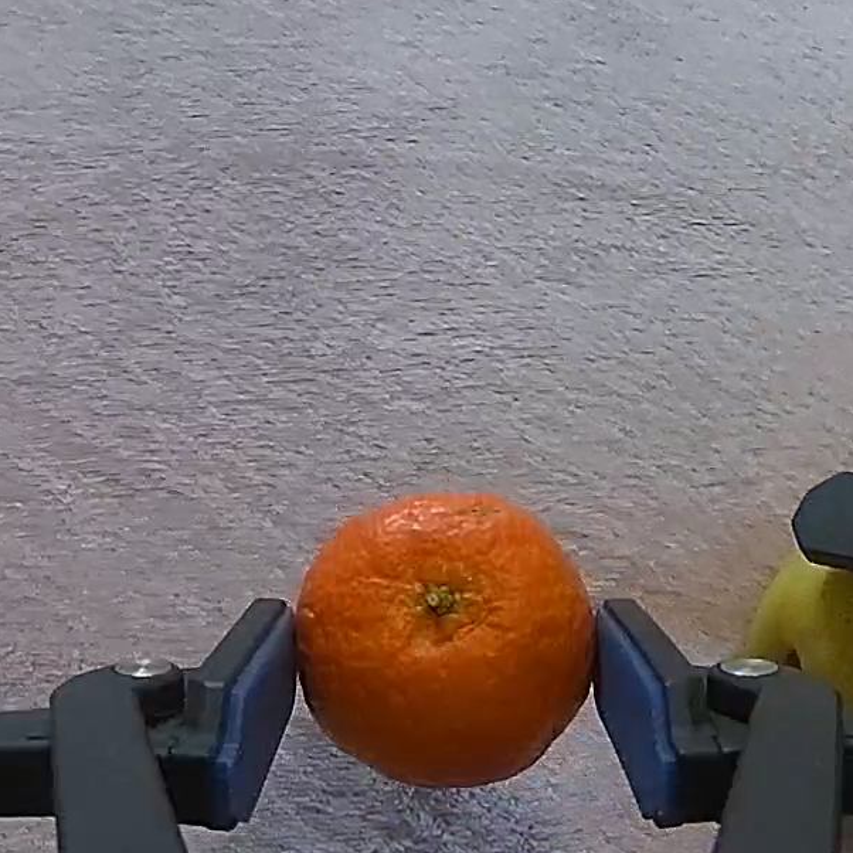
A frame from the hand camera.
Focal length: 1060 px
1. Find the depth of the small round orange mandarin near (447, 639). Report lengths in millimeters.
approx. 133 millimeters
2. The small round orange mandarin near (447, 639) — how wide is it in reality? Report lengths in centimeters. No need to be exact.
approx. 4 centimeters
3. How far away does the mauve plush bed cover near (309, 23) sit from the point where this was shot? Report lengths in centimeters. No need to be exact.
approx. 32 centimeters
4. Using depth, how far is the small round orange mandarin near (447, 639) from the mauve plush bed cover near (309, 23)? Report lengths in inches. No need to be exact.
approx. 10 inches
